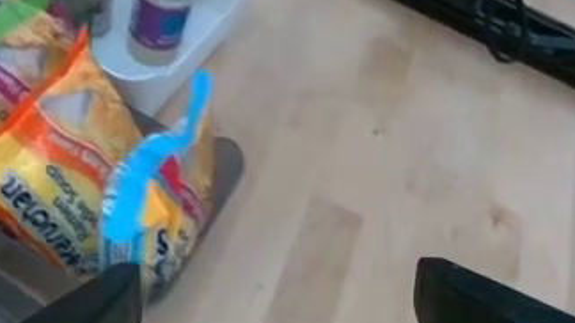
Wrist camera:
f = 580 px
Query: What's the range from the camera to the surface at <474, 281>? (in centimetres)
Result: 9.5 centimeters
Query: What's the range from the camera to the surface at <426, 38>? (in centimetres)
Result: 64.3 centimeters
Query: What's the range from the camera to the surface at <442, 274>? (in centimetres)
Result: 9.9 centimeters
